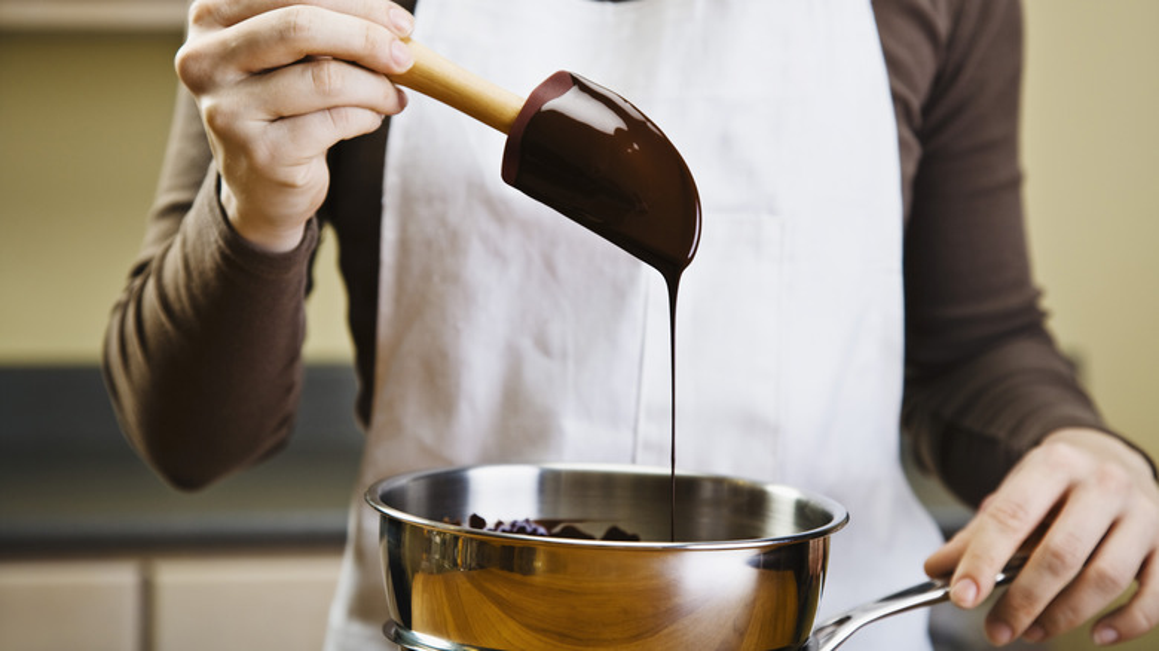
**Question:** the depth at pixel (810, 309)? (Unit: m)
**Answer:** 1.004 meters

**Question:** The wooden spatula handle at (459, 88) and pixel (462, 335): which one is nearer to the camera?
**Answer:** the wooden spatula handle at (459, 88)

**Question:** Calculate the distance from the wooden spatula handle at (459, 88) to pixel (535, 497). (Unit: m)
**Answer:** 0.214 meters

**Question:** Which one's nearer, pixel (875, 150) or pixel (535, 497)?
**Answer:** pixel (535, 497)

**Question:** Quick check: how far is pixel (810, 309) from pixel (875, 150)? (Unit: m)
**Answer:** 0.108 meters

